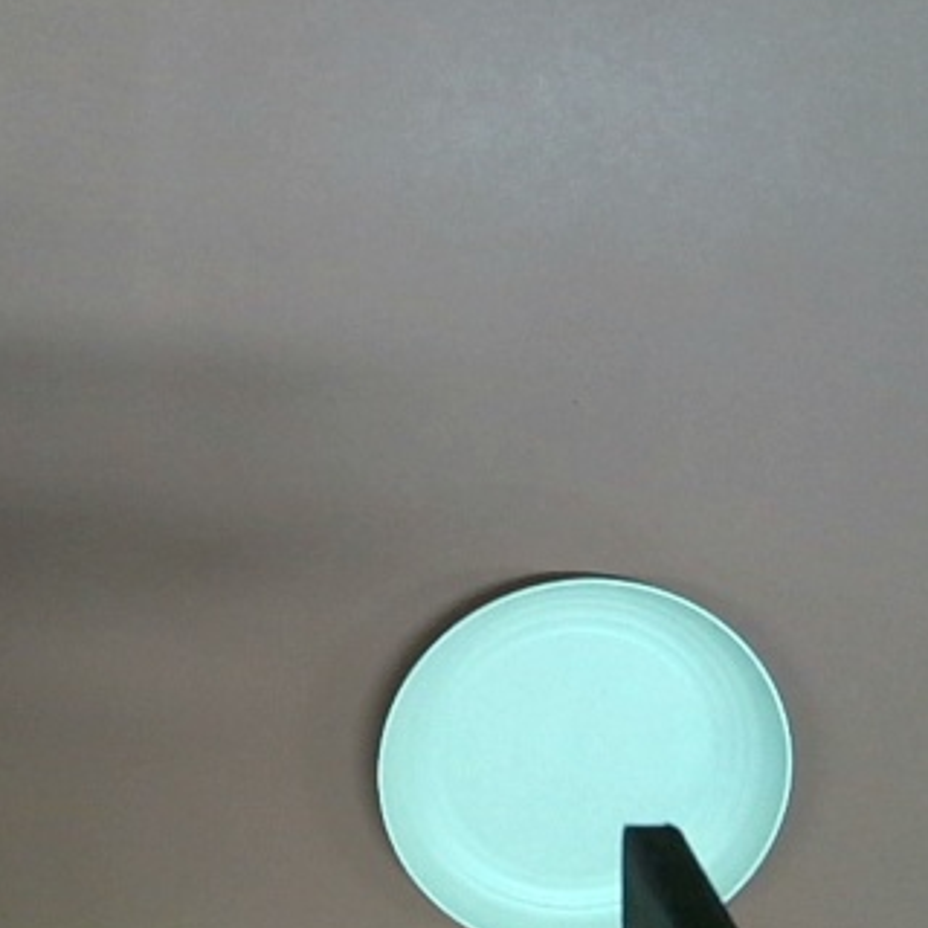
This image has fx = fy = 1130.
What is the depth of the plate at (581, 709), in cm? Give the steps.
Actual span ~ 22.6 cm
Opposite edges: (396, 852), (768, 675)
Span in pixels = sqrt((768 - 396)**2 + (852 - 675)**2) = 412 px
Depth = focal length * actual span / span in pixels = 1130 * 22.6 / 412 = 62.0 cm
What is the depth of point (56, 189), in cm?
57.7
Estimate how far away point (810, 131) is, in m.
0.562
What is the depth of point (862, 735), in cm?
62.7
